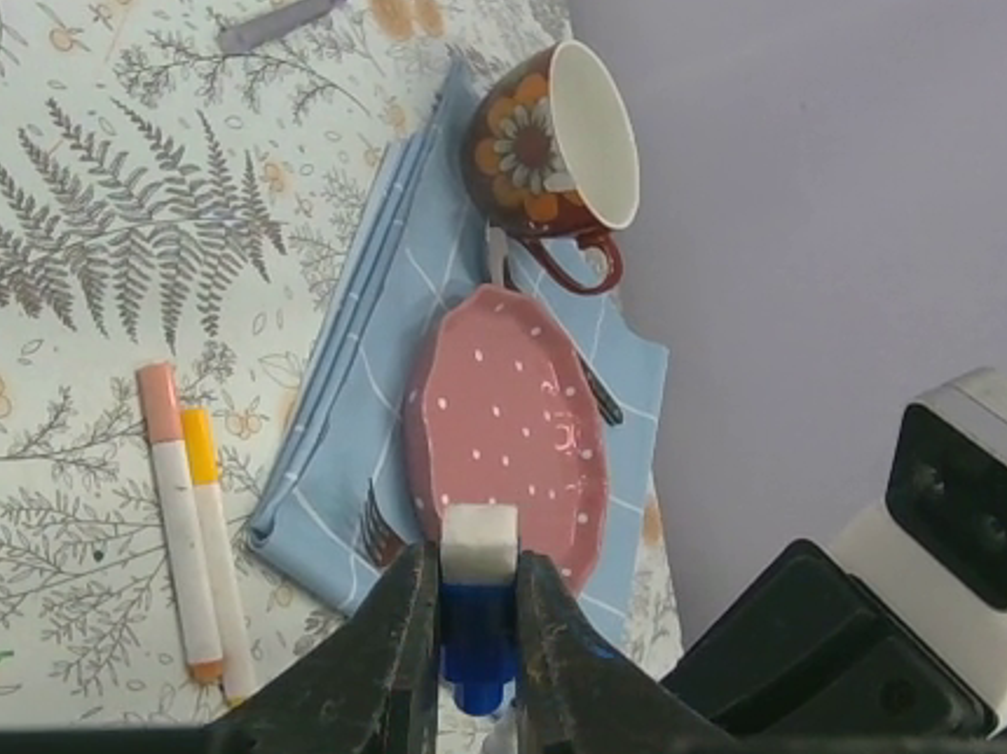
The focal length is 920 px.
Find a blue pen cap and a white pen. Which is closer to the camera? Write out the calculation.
Blue pen cap: pixel (481, 652), depth ≈ 14.7 cm
White pen: pixel (158, 380), depth ≈ 35.1 cm
Comparison: 14.7 < 35.1
Closer to the camera: blue pen cap
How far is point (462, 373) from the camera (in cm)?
51.4
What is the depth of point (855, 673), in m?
0.201
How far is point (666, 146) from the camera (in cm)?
74.8
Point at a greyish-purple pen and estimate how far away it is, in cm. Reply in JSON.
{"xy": [240, 40], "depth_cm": 41.0}
